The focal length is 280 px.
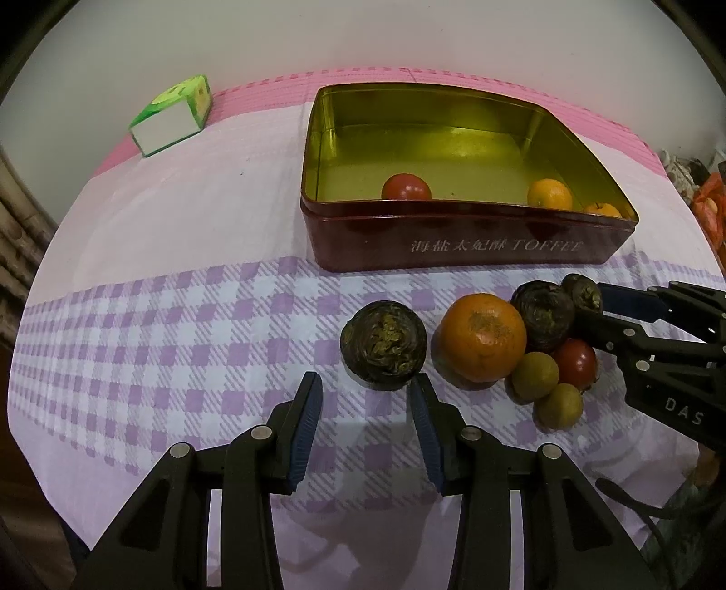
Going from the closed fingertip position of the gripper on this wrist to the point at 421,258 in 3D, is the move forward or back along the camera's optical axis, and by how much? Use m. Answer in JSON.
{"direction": "forward", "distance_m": 0.020}

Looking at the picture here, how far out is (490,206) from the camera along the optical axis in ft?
0.382

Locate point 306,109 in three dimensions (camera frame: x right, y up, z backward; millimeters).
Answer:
(-68, 231, -265)

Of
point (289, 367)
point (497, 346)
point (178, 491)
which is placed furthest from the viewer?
point (289, 367)

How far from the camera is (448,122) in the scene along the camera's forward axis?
9.18 inches

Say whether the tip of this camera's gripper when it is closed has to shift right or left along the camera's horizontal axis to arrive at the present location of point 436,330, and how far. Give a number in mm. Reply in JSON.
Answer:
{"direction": "right", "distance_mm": 38}

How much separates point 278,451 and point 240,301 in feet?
0.339

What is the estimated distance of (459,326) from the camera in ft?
0.373

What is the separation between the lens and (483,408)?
4.81 inches

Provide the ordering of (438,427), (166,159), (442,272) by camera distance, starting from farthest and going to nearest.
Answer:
(166,159)
(442,272)
(438,427)

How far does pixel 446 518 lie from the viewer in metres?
0.098

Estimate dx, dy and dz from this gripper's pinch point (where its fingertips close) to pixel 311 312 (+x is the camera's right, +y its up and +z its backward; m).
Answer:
(-0.028, 0.032, -0.017)

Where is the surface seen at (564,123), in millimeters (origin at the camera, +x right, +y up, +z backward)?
(321, 293, -288)

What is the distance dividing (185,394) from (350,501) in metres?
0.103

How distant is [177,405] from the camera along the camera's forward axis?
0.124 meters

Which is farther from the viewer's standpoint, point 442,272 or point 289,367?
point 442,272

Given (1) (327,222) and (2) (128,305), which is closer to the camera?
(1) (327,222)

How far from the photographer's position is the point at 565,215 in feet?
0.387

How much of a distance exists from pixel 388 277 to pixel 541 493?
0.425 feet

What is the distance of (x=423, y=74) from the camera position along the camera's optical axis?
1.075 feet

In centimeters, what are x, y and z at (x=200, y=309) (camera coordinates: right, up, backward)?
(-10.0, -0.2, -15.0)

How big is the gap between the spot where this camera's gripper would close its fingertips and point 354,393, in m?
0.008

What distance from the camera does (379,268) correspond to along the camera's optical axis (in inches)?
6.19

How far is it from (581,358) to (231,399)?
18.2 centimetres

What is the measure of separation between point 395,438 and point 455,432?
0.047 metres

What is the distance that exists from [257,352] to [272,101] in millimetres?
340

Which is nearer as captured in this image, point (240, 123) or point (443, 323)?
point (443, 323)
